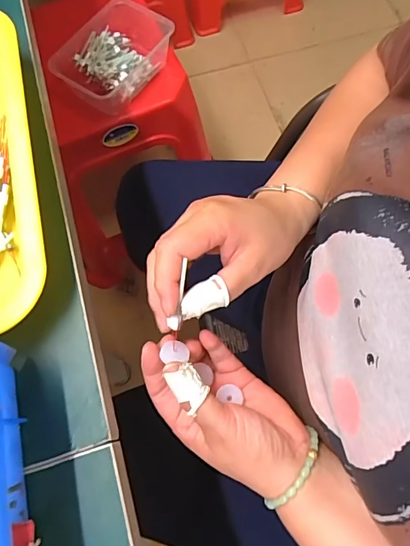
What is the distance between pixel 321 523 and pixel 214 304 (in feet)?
0.539

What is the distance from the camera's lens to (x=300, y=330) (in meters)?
0.326

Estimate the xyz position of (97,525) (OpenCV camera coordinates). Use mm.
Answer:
(-59, 141, 242)

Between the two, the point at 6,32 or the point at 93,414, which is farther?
the point at 6,32

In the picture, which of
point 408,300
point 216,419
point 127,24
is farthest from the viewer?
point 127,24

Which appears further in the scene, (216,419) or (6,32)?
(6,32)

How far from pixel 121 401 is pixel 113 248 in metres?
0.409

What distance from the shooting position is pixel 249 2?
1.215 metres

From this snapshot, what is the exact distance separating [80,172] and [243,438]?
0.527 meters

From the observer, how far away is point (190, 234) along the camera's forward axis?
0.271 metres

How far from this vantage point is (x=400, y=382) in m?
0.225

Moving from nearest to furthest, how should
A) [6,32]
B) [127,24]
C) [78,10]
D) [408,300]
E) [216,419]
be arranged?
[408,300]
[216,419]
[6,32]
[127,24]
[78,10]

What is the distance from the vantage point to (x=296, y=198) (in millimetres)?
325

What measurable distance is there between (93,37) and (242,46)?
2.404 ft

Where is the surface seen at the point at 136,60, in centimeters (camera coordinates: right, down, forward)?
(-10.2, -32.4, 62.6)

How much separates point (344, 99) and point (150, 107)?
0.360 metres

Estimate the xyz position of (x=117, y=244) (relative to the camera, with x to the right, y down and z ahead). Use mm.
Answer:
(-182, -62, 878)

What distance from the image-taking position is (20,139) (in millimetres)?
292

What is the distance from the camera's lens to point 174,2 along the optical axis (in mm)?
1135

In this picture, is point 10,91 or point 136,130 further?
point 136,130

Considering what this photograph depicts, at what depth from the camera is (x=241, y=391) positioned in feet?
1.081

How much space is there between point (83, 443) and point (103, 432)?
12 mm

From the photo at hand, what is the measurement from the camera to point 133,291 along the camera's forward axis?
1024mm
